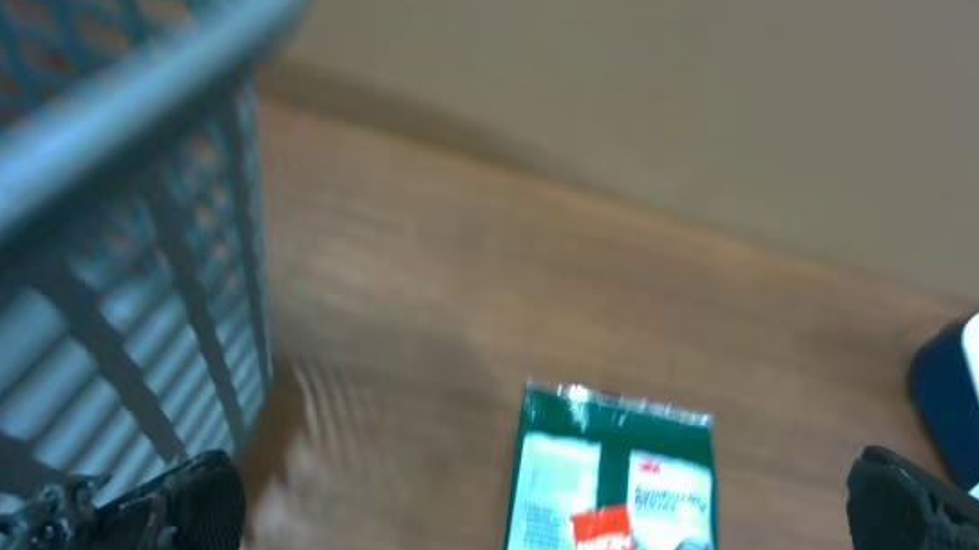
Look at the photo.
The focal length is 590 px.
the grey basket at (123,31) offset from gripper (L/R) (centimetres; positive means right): -17
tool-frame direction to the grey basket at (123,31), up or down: up
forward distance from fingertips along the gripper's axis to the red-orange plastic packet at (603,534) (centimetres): 15
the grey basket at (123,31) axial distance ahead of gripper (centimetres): 18
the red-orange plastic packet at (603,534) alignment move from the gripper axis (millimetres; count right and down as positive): 29, 192
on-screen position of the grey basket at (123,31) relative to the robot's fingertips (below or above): above
